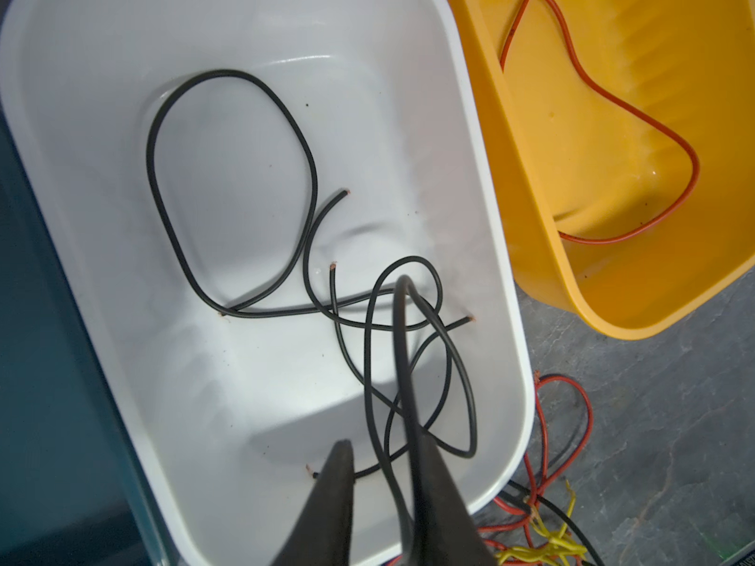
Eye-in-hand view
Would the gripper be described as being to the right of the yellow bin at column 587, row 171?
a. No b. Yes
a. No

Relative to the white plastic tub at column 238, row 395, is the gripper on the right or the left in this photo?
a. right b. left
a. right

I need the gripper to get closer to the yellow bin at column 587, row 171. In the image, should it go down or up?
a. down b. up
b. up

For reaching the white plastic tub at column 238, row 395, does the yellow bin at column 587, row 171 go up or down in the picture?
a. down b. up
a. down

